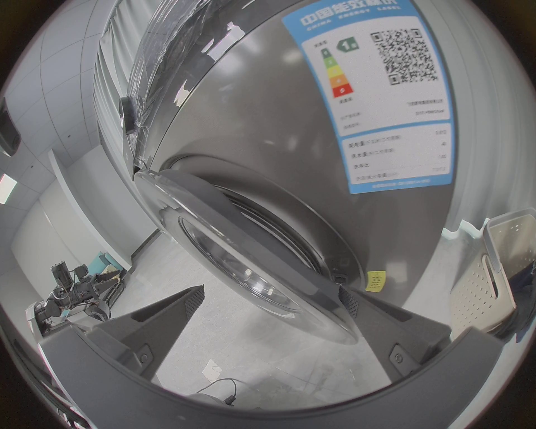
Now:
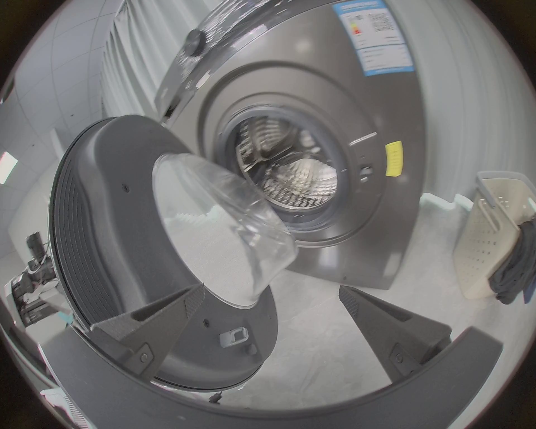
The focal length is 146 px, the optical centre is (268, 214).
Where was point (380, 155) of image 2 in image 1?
[358, 276]
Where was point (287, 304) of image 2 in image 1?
[277, 345]
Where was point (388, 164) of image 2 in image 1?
[368, 284]
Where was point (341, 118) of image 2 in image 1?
[307, 236]
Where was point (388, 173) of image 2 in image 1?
[367, 289]
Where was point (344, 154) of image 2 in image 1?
[314, 264]
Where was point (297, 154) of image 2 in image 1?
hidden
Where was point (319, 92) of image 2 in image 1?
[274, 203]
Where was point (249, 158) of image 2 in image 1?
hidden
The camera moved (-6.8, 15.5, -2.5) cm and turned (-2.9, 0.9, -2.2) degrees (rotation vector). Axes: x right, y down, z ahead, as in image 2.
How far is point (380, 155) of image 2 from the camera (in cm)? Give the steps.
Match in image 1: (358, 276)
Lens distortion: too large to triangulate
Depth by eye ≈ 17.4 cm
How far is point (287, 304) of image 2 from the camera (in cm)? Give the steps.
Match in image 1: (277, 345)
Lens distortion: too large to triangulate
Depth by eye ≈ 52.2 cm
